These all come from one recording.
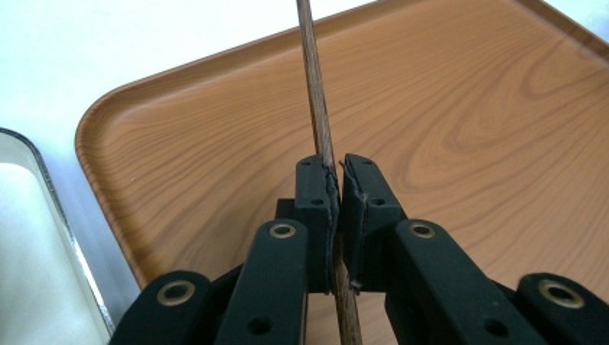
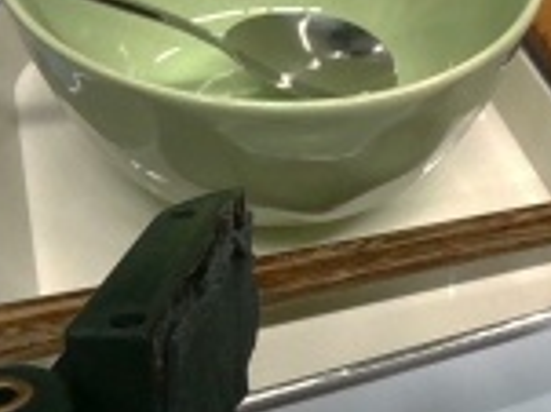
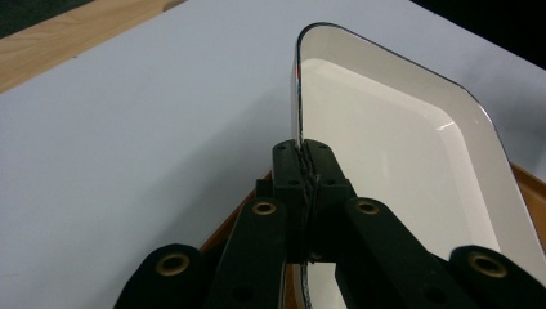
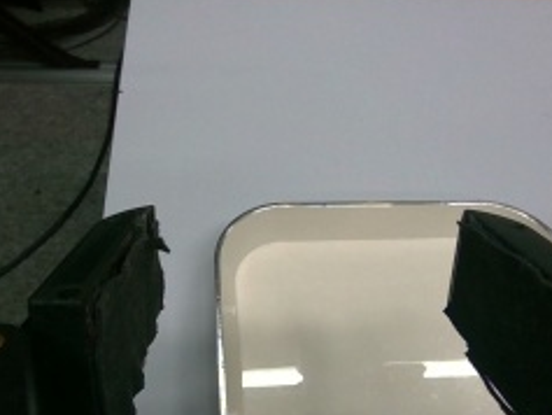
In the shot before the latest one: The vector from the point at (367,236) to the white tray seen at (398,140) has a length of 129 mm.
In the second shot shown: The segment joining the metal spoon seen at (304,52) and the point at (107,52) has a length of 51 mm.
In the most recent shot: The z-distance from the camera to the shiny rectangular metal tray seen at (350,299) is 212 mm.
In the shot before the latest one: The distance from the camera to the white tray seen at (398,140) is 172 mm.
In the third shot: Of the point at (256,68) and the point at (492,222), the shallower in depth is the point at (492,222).
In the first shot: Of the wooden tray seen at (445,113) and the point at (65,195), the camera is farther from the wooden tray seen at (445,113).
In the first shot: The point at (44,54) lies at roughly 182 mm from the camera.
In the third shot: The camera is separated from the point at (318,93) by 166 mm.
